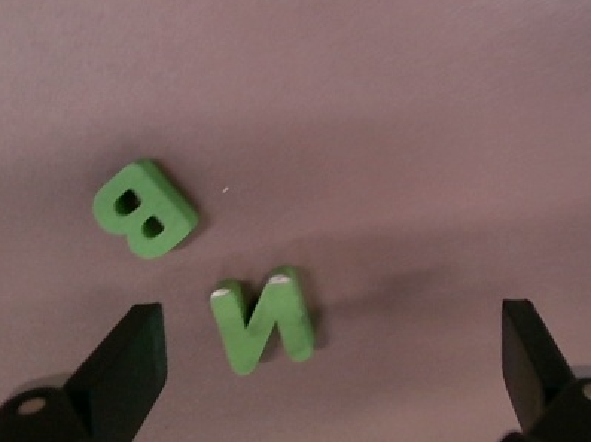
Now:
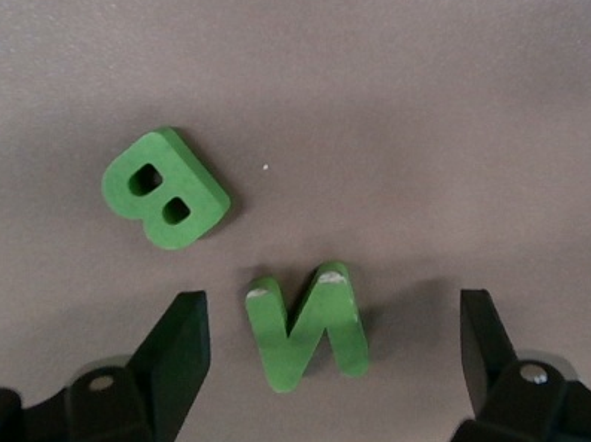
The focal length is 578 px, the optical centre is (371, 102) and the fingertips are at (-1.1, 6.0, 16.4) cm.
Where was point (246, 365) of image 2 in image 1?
[213, 352]
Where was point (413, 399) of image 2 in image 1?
[365, 379]
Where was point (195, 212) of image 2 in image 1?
[168, 228]
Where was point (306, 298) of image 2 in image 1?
[259, 296]
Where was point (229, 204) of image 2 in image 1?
[197, 221]
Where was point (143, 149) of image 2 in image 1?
[125, 177]
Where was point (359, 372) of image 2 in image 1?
[304, 358]
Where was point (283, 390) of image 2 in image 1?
[244, 373]
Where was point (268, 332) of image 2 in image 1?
[230, 325]
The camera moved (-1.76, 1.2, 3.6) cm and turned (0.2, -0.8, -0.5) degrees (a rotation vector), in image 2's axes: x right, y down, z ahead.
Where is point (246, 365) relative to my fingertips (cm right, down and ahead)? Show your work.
Match in image 1: (213, 352)
Lens distortion: small
Corrected for the turn = (213, 352) rotated by (-0.2, 0.8, 0.5) degrees = (219, 352)
Disparity in x = 219 - 246 = -27 px
Pixels from centre = 219 - 371 = -152 px
Depth = (focal length * move right - pixels from centre * move ahead) / disparity = (578 * (-1.76) - (-152) * 3.6) / (-27) = (-1017.28 - (-547.2)) / (-27) = -470.08 / (-27) = 17.4 cm
Right of the camera = (x - centre x) * depth / focal length = (246 - 371) * 17.4 / 578 = -3.8 cm
Down from the camera = (y - centre y) * depth / focal length = (365 - 102) * 17.4 / 578 = 7.9 cm
From the fingertips = (right, down, depth) - fingertips = (-3.8, 7.9, 17.4) - (-1.1, 6.0, 16.4) = (-2.7, 1.9, 1.0) cm
Is that point where the fingertips would close? no
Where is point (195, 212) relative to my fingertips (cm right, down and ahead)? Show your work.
Match in image 1: (168, 228)
Lens distortion: small
Corrected for the turn = (168, 228) rotated by (-0.2, 0.8, 0.5) degrees = (176, 228)
Disparity in x = 176 - 195 = -19 px
Pixels from centre = 176 - 371 = -195 px
Depth = (focal length * move right - pixels from centre * move ahead) / disparity = (578 * (-1.76) - (-195) * 3.6) / (-19) = (-1017.28 - (-702)) / (-19) = -315.28 / (-19) = 16.6 cm
Right of the camera = (x - centre x) * depth / focal length = (195 - 371) * 16.6 / 578 = -5.1 cm
Down from the camera = (y - centre y) * depth / focal length = (212 - 102) * 16.6 / 578 = 3.2 cm
From the fingertips = (right, down, depth) - fingertips = (-5.1, 3.2, 16.6) - (-1.1, 6.0, 16.4) = (-4.0, -2.8, 0.2) cm
Is that point where the fingertips would close? no
